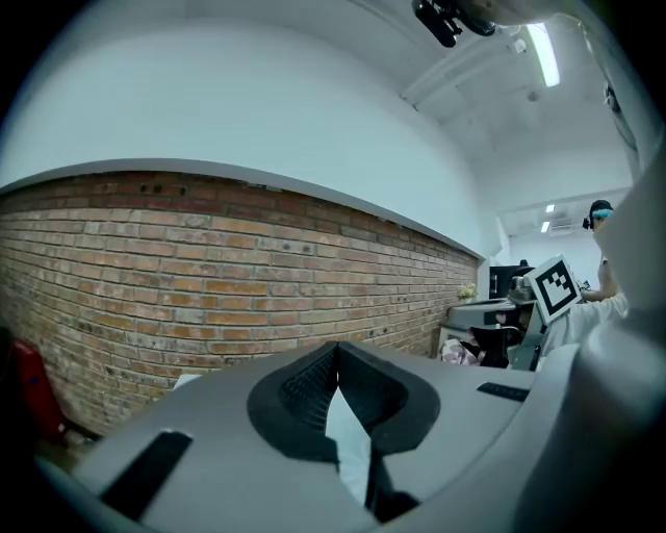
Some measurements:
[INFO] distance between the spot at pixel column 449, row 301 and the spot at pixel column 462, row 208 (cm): 93.7
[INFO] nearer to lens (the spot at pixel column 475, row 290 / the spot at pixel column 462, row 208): spot at pixel column 475, row 290
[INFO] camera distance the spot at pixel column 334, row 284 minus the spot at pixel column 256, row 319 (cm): 16.5
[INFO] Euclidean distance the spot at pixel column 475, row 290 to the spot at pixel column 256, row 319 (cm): 152.6
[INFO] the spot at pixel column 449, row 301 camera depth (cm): 127.7
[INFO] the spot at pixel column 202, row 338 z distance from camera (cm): 44.8
